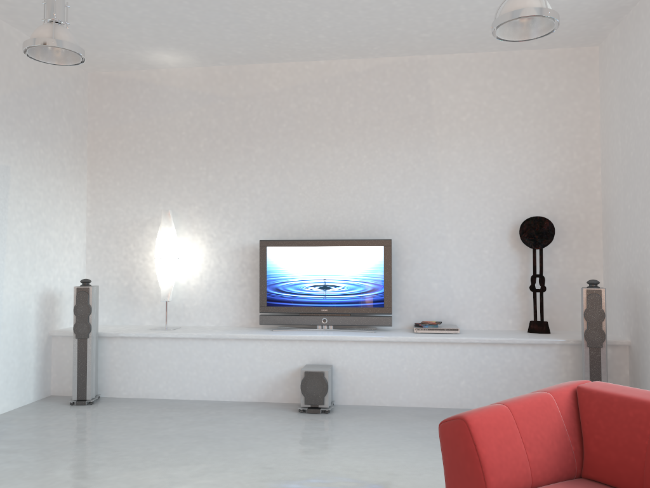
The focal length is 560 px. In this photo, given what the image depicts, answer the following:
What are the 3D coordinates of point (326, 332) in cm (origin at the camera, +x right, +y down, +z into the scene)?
(2, 87, 556)

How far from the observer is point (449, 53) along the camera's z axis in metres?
5.85

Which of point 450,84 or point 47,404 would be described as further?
point 450,84

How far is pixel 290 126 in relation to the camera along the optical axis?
6066 mm

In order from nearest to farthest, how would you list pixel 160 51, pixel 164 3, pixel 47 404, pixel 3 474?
1. pixel 3 474
2. pixel 164 3
3. pixel 47 404
4. pixel 160 51

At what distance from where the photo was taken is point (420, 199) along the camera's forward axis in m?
5.85

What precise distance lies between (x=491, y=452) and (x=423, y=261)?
141 inches

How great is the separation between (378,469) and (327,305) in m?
2.25

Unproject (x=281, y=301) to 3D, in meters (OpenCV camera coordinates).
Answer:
(-0.45, 0.59, 5.77)

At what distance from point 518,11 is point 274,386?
3.81 metres

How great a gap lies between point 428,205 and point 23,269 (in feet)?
13.1

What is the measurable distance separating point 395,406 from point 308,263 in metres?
1.63

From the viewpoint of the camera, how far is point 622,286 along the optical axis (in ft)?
16.7

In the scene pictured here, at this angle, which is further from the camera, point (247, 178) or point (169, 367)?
point (247, 178)

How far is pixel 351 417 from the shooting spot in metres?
4.86

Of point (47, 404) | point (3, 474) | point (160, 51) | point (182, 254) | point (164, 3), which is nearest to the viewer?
point (3, 474)

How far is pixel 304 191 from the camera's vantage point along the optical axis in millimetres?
6021

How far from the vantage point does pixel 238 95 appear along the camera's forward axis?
6.16 metres

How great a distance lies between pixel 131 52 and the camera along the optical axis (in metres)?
5.80

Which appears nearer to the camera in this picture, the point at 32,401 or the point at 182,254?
the point at 32,401

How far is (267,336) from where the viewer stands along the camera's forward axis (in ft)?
17.6

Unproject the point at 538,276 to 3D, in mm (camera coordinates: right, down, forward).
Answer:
(2056, 315, 5419)

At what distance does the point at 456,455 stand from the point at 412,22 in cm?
398
